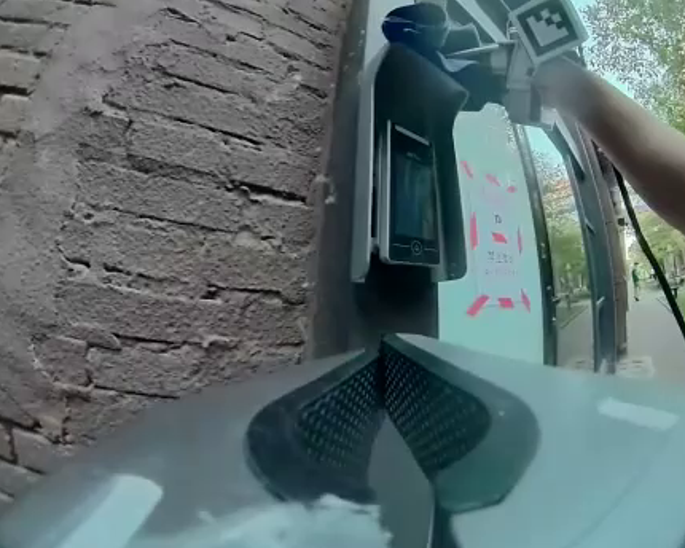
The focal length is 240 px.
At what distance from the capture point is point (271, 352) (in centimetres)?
30.5

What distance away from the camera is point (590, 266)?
1.555m

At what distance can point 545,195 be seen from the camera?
2.751ft

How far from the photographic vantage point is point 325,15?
0.345m

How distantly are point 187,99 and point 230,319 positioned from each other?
29.1 centimetres

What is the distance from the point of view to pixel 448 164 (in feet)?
0.843

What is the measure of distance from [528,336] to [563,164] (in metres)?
1.944

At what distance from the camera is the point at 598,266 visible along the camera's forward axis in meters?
1.952

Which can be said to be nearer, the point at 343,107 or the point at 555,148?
the point at 343,107

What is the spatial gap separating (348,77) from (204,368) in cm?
43.2

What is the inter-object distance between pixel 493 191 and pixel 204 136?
81.6cm

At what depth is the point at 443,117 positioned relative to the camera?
0.807 feet

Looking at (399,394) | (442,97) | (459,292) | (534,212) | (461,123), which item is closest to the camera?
(399,394)

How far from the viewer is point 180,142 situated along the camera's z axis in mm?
250

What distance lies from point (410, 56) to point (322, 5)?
16.58 inches

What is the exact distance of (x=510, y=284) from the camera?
68.0 cm

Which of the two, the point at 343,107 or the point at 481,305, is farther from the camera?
the point at 481,305

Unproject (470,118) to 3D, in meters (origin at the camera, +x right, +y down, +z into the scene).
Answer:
(0.463, -0.558, 0.675)

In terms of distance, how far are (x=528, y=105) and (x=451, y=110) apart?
0.326ft

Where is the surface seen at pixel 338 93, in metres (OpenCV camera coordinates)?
(-0.015, -0.283, 0.314)

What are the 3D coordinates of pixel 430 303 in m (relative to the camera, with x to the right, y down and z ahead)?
(0.102, 0.037, 0.273)

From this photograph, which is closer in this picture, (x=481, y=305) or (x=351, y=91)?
(x=351, y=91)

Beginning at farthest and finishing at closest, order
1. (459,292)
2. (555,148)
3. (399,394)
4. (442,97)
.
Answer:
1. (555,148)
2. (459,292)
3. (442,97)
4. (399,394)
